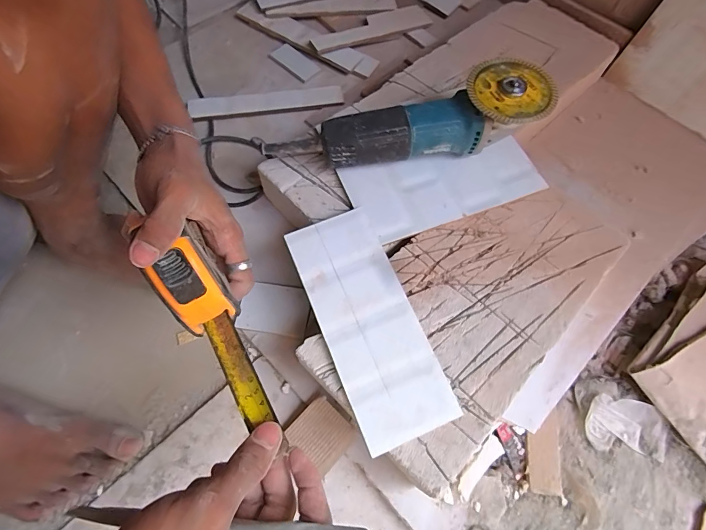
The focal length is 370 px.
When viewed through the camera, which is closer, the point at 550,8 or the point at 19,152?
the point at 19,152

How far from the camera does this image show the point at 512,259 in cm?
44.7

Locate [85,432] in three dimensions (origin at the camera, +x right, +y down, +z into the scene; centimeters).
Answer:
(-28.8, 17.9, 40.1)

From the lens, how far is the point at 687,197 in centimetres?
58.1

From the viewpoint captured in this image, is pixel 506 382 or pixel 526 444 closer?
pixel 506 382

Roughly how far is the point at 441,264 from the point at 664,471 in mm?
506

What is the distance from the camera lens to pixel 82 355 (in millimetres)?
463

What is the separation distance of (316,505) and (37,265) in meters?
0.494

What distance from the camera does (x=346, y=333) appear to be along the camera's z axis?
0.391 m

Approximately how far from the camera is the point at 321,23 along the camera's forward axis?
2.266ft

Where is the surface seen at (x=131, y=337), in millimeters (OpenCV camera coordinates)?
(-282, 92, 475)

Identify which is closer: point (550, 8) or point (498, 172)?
point (498, 172)

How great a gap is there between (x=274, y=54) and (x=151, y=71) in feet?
1.392

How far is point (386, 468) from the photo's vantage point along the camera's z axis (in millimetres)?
416

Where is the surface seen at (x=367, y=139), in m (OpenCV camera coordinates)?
(0.017, -0.143, 0.428)

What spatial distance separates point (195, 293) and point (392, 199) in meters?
0.267

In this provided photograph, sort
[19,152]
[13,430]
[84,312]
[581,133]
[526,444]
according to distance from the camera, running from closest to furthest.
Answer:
[19,152], [13,430], [84,312], [526,444], [581,133]

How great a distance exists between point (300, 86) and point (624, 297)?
597mm

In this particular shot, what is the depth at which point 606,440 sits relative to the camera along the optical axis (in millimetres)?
569

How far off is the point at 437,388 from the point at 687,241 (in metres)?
0.487

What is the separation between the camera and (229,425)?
0.433 meters

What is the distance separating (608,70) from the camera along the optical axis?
671 millimetres

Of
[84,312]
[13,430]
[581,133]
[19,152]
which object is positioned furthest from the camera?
[581,133]
